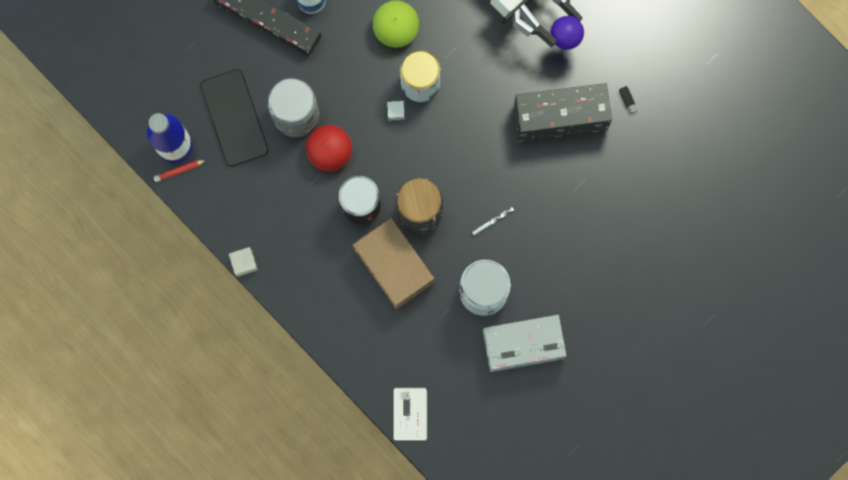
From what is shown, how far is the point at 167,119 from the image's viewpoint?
362.4 centimetres

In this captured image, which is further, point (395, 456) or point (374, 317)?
point (395, 456)

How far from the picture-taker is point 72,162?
4446 millimetres

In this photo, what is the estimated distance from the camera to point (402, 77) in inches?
145.12

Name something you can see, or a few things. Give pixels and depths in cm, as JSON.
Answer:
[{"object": "jar", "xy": [293, 107], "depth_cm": 366.0}, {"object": "box", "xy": [393, 263], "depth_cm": 369.6}]

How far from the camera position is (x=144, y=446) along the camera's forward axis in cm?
437.8

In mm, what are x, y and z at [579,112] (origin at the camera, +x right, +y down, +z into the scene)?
(257, -210, 3699)

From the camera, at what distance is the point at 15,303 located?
14.479ft

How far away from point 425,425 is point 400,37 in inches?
25.58

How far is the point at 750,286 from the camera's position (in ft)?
12.340

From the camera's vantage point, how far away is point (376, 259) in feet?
12.130

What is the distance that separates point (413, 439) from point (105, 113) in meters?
0.760

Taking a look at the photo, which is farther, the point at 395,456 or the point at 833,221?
the point at 395,456

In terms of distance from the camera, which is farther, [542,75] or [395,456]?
[395,456]

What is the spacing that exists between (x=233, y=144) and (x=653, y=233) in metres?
0.724

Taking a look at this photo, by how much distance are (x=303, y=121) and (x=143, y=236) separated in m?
0.853

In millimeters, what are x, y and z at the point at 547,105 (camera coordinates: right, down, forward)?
(204, -222, 3701)

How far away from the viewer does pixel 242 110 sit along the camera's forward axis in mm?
3793
